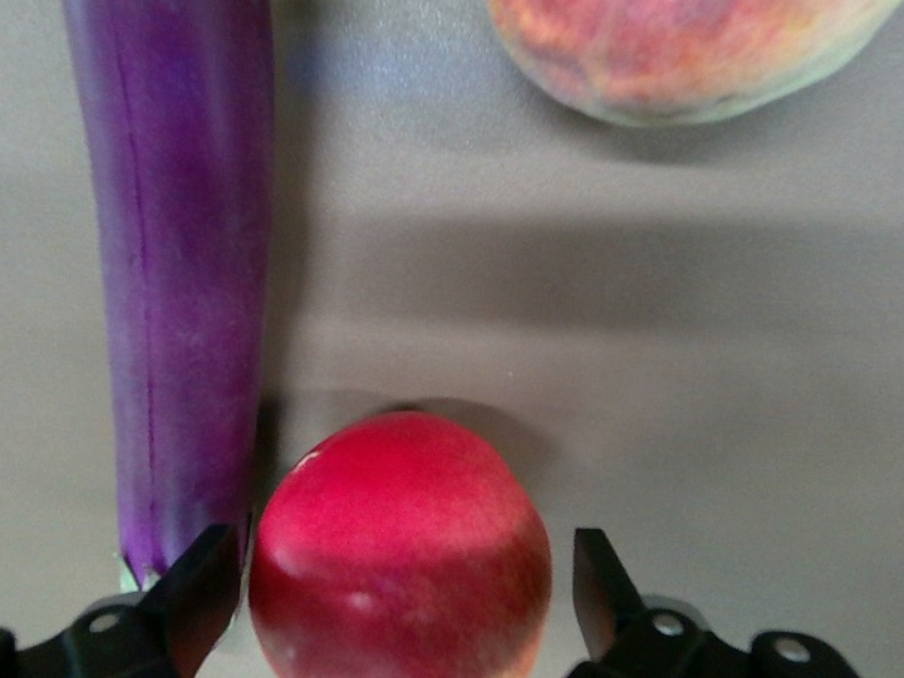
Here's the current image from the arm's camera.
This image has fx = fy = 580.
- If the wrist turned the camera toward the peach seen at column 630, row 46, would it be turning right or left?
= right
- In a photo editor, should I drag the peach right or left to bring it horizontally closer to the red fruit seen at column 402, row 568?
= left
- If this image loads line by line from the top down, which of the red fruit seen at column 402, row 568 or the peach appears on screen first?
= the peach
